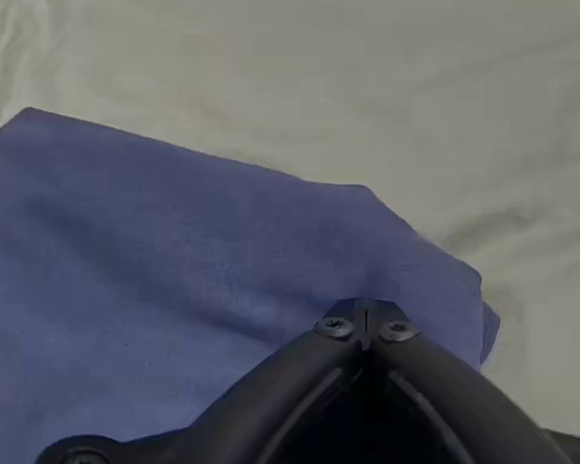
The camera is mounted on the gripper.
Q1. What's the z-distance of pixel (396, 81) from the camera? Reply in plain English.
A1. From the viewpoint of this photo, pixel (396, 81) is 0.213 metres away.

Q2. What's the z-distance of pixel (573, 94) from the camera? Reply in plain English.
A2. From the viewpoint of this photo, pixel (573, 94) is 0.180 metres away.

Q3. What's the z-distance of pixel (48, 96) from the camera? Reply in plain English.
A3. From the viewpoint of this photo, pixel (48, 96) is 0.280 metres away.

